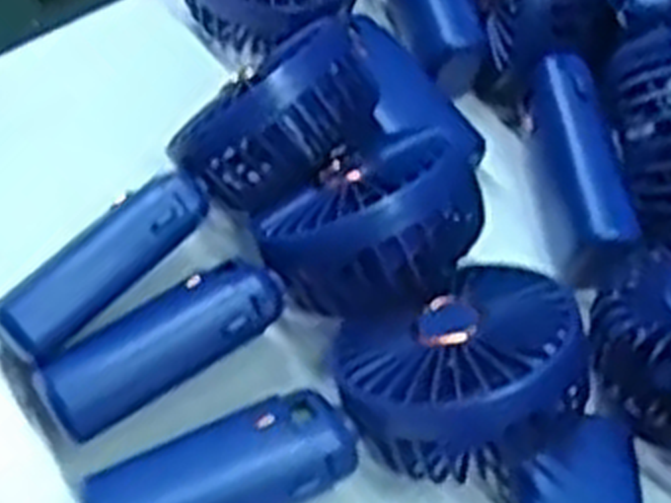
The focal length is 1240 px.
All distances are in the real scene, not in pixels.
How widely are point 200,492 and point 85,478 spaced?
0.048 metres

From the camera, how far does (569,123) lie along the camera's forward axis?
0.508 meters

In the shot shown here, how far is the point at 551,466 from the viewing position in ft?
1.478

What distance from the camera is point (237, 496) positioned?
0.413 m

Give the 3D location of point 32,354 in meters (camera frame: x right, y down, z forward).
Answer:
(-0.111, 0.038, 0.452)

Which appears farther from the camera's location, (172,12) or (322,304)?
(172,12)

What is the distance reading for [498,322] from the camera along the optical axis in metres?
0.431

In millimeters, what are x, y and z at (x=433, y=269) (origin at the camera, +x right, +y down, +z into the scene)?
(35, 6, 456)

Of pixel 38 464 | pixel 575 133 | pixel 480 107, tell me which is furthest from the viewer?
pixel 480 107

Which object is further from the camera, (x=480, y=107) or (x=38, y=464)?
(x=480, y=107)

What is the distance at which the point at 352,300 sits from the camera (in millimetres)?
470

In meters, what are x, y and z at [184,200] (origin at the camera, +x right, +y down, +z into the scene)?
(-0.058, -0.020, 0.472)

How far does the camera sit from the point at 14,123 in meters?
0.570

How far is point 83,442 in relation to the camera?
0.436 meters

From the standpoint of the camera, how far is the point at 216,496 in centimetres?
41.2

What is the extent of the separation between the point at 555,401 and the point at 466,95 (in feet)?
0.676

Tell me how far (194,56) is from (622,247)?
8.93 inches

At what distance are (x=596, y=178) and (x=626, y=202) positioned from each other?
1.5cm

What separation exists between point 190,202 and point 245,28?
0.146 metres

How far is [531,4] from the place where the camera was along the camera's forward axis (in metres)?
0.534

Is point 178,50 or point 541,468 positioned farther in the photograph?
point 178,50

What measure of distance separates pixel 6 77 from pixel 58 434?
0.712ft

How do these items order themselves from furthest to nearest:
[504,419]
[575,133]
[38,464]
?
[575,133], [38,464], [504,419]
